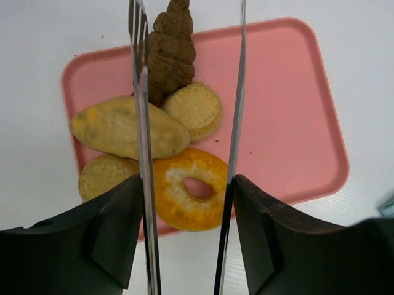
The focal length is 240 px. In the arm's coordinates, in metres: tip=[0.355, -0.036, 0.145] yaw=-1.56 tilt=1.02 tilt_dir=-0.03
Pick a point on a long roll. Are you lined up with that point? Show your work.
Long roll: at (120, 125)
Where the gripper would land if lowered straight down: (186, 178)
Offset right in the image: about -0.064 m
Offset up in the image: about 0.051 m
Image right, in the arm's axes = (cos(yaw), sin(yaw)) = (cos(-1.56), sin(-1.56)) = (0.011, -1.000)
Image up, in the arm's axes = (-sin(yaw), cos(yaw)) = (1.000, 0.011)
Move = offset right * image right + offset up * image up = -0.064 * (0.011, -1.000) + 0.051 * (1.000, 0.011) = (0.050, 0.065) m
New position = tip + move = (0.355, -0.036) + (0.050, 0.065) = (0.405, 0.029) m
Length of the move = sqrt(0.050^2 + 0.065^2) = 0.082 m
Lined up (within 0.02 m)? 0.082 >= 0.02, so no
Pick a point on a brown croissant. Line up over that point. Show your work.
Brown croissant: at (169, 52)
Where the gripper would land if lowered straight down: (186, 178)
Offset right in the image: about -0.017 m
Offset up in the image: about 0.118 m
Image right, in the arm's axes = (cos(yaw), sin(yaw)) = (cos(-1.56), sin(-1.56)) = (0.011, -1.000)
Image up, in the arm's axes = (-sin(yaw), cos(yaw)) = (1.000, 0.011)
Move = offset right * image right + offset up * image up = -0.017 * (0.011, -1.000) + 0.118 * (1.000, 0.011) = (0.118, 0.018) m
New position = tip + move = (0.355, -0.036) + (0.118, 0.018) = (0.473, -0.018) m
Length of the move = sqrt(0.118^2 + 0.018^2) = 0.119 m
Lined up before the move (within 0.02 m)? 0.119 >= 0.02, so no
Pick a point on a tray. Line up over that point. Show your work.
Tray: at (289, 111)
Where the gripper would land if lowered straight down: (186, 178)
Offset right in the image: about 0.125 m
Offset up in the image: about 0.082 m
Image right, in the arm's axes = (cos(yaw), sin(yaw)) = (cos(-1.56), sin(-1.56)) = (0.011, -1.000)
Image up, in the arm's axes = (-sin(yaw), cos(yaw)) = (1.000, 0.011)
Move = offset right * image right + offset up * image up = 0.125 * (0.011, -1.000) + 0.082 * (1.000, 0.011) = (0.083, -0.124) m
New position = tip + move = (0.355, -0.036) + (0.083, -0.124) = (0.438, -0.160) m
Length of the move = sqrt(0.083^2 + (-0.124)^2) = 0.149 m
Lined up before the move (within 0.02 m)? 0.149 >= 0.02, so no
